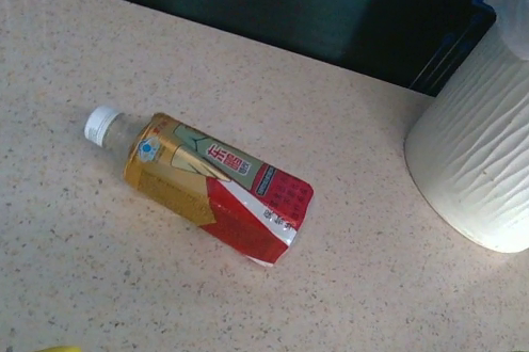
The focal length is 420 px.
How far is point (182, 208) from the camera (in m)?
0.317
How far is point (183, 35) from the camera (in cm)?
48.5
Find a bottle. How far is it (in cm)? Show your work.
Pixel: (244, 201)
Edge pixels: (86, 124), (298, 230)
Span in pixels = √((298 - 86)² + (230 - 124)²) = 237 px
True span ≈ 17.9 cm
Depth = focal length · true span / span in pixels = 420 · 17.9 / 237 = 31.7 cm
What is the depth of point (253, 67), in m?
0.508
